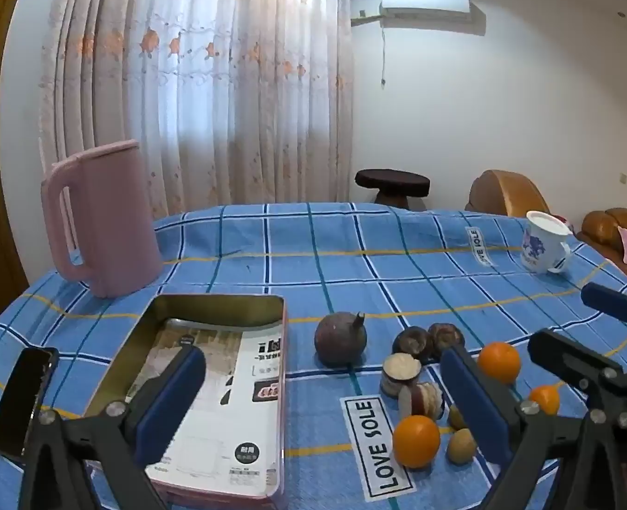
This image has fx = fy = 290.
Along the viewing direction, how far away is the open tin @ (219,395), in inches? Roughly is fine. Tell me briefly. The distance between the lens and the open tin @ (219,395) is 9 in.
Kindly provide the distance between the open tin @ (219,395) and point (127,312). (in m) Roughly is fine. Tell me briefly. distance from the open tin @ (219,395) to point (127,312) is roughly 0.19 m
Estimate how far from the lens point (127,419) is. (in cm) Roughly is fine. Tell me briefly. Point (127,419) is at a depth of 6 cm.
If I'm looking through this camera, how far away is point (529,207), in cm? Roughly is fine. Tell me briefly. Point (529,207) lies at roughly 111 cm from the camera.
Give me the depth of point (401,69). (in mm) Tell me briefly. From the viewpoint of this photo, point (401,69) is 2091 mm away.
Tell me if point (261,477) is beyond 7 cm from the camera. yes
